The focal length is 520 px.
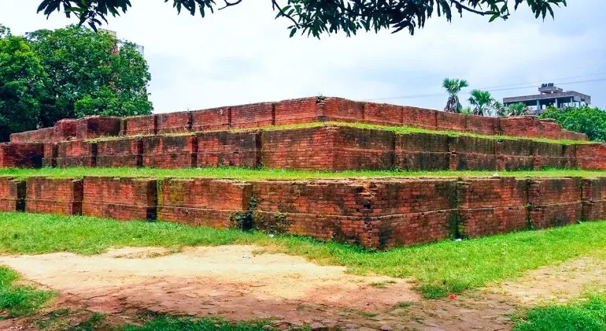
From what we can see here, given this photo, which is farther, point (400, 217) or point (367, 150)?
point (367, 150)

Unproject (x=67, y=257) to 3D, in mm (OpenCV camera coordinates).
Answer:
(-3326, 1294, 7375)

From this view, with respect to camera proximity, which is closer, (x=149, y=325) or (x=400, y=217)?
(x=149, y=325)

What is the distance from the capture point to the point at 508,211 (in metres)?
9.27

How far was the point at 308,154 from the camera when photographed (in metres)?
9.66

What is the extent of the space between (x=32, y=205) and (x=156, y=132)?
377 cm

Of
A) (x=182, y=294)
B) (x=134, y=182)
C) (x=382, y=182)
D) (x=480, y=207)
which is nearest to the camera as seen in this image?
(x=182, y=294)

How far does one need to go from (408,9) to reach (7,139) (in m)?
24.7

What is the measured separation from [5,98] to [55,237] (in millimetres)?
17125

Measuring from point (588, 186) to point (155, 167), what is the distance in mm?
10016

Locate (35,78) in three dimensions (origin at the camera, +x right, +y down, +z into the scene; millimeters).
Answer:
(-12289, -3988, 23969)

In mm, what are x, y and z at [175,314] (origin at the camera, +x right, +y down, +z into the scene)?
(-1075, 1254, 4395)

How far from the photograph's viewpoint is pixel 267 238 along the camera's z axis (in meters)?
7.84

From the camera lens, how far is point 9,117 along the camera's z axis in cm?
2291

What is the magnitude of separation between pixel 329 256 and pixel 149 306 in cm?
270

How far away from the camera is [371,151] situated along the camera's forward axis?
9961mm

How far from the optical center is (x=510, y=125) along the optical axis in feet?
53.6

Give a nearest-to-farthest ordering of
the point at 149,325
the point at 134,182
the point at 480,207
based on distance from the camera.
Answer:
1. the point at 149,325
2. the point at 480,207
3. the point at 134,182

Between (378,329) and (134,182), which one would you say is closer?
(378,329)

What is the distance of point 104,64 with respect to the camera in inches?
1053

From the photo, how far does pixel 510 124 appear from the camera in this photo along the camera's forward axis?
16.3m

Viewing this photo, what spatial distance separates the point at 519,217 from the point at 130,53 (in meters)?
23.7

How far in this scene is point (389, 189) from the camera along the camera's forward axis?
717 cm
